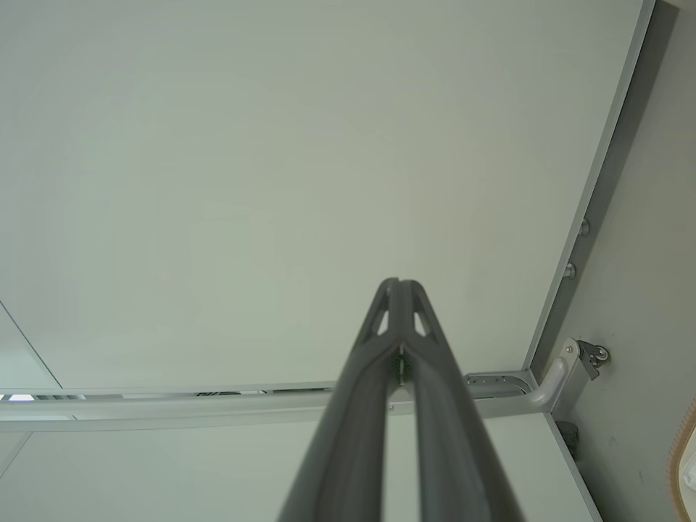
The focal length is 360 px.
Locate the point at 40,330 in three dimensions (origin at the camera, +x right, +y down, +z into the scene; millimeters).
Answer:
(-641, 145, 793)

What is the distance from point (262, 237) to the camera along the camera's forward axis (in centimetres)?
67.9

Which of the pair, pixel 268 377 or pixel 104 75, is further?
pixel 268 377

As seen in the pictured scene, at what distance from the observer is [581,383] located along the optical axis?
2.413ft

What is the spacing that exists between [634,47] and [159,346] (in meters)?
1.05

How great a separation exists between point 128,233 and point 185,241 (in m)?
0.10

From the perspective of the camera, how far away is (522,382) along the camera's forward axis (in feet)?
2.81

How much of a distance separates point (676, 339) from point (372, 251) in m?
0.53

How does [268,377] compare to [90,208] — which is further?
[268,377]

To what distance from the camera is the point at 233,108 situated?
563mm

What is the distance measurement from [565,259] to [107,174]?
856mm

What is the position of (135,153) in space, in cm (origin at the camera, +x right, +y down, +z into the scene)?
(-33.6, -17.2, 59.8)

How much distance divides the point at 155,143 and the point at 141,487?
2.015 feet

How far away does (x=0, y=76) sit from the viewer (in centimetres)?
53.9

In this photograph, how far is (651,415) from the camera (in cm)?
53.5

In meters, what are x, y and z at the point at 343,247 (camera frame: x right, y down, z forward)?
(-0.007, -0.026, 0.690)

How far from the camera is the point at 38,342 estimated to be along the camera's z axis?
2.669 ft

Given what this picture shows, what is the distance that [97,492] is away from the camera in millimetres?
675

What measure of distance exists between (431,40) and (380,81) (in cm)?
9.3

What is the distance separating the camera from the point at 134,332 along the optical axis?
0.80 meters

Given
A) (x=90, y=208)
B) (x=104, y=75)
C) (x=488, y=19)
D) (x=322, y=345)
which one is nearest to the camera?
(x=488, y=19)

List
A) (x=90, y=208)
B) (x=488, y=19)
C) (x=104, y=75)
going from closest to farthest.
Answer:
(x=488, y=19), (x=104, y=75), (x=90, y=208)

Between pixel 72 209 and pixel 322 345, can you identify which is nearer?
pixel 72 209
